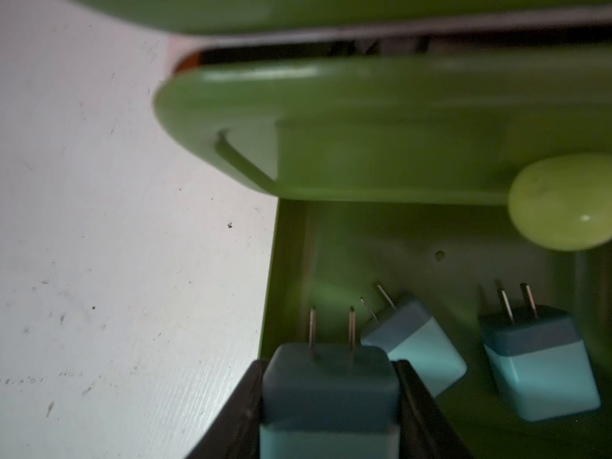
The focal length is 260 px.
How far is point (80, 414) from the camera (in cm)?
19.2
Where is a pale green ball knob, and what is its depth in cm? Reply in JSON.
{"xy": [573, 196], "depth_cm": 5.6}
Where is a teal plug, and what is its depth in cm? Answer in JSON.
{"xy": [532, 340], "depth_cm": 13.2}
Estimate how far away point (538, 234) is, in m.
0.064
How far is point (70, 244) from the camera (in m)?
0.213
